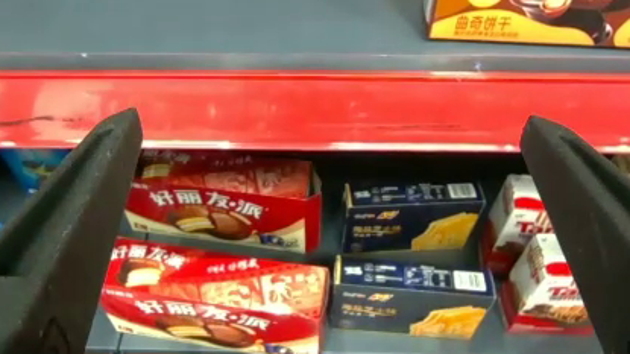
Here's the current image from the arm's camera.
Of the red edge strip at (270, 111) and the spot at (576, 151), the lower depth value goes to the spot at (576, 151).
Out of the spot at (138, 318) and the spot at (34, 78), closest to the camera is the spot at (34, 78).
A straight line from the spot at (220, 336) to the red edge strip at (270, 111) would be 359 millimeters long.
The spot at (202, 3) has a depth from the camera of 279 millimeters.
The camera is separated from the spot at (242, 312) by 503 millimeters.
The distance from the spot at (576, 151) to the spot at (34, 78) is 248 millimeters.
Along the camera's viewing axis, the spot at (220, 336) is 540 millimeters out.
